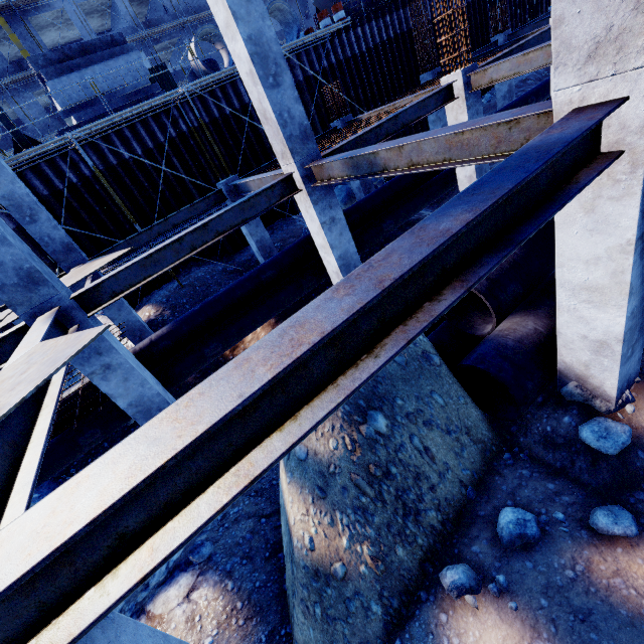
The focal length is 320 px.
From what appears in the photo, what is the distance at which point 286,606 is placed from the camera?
422 cm

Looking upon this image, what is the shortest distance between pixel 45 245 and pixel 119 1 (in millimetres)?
34029

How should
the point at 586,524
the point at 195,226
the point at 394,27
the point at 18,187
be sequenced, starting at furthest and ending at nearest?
the point at 394,27, the point at 18,187, the point at 195,226, the point at 586,524

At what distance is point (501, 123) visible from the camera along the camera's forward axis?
3209 mm

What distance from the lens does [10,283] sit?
4422 mm

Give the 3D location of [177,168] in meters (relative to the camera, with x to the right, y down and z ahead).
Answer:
(-5.91, -6.28, 13.18)

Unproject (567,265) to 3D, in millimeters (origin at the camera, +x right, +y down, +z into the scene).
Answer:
(2466, -572, 3240)

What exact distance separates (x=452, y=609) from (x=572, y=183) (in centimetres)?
395

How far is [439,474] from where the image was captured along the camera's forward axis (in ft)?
12.9

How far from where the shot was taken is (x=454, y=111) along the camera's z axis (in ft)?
27.0

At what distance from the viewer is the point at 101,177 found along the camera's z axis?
10.7 metres

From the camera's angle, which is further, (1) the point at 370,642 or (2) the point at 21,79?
(2) the point at 21,79

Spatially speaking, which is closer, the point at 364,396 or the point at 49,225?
the point at 364,396

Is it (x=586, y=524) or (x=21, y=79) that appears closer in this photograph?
(x=586, y=524)

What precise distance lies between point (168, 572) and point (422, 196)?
37.5 feet

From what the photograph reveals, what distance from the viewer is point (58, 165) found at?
1130 cm

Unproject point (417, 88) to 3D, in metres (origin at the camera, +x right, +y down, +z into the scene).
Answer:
(3.69, -9.09, 12.51)

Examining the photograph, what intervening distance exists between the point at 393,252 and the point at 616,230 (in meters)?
2.37

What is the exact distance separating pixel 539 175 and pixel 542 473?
366 centimetres

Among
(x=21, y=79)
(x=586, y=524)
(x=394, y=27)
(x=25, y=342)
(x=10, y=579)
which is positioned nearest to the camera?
(x=10, y=579)

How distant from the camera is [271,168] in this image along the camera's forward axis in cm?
996

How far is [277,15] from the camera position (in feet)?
48.6

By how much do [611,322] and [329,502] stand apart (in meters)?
3.39
